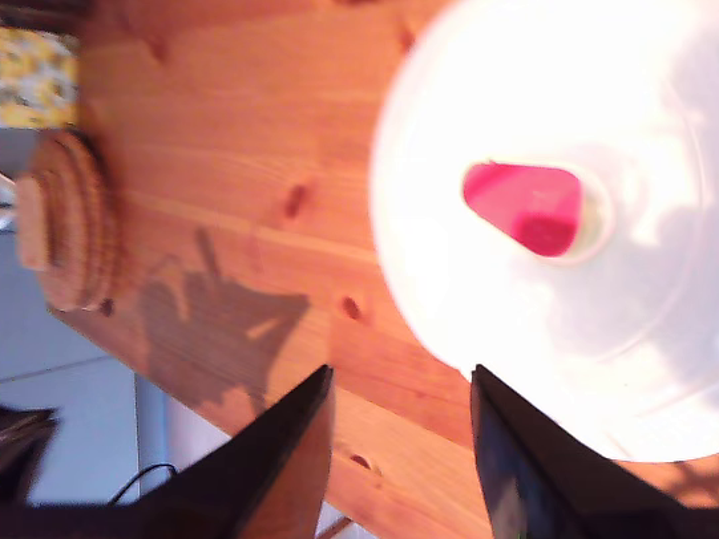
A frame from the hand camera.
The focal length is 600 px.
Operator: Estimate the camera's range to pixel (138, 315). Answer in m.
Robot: 0.62 m
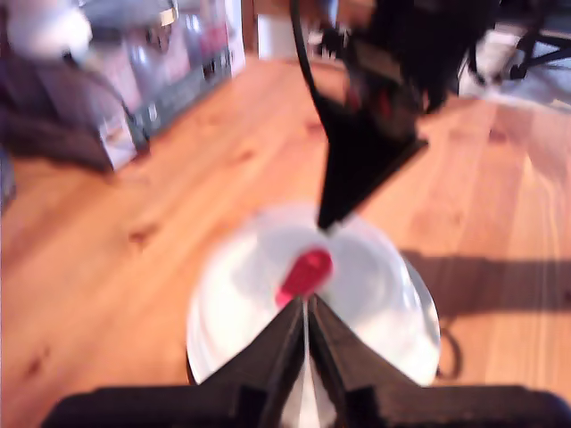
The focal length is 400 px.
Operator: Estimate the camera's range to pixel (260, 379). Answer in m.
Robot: 0.08 m
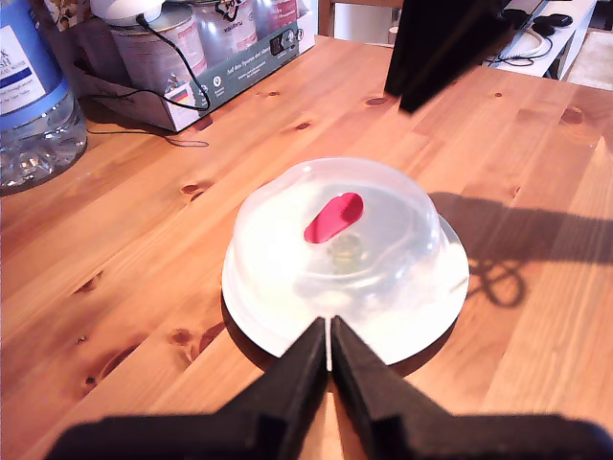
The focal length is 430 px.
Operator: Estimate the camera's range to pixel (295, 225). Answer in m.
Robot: 0.34 m
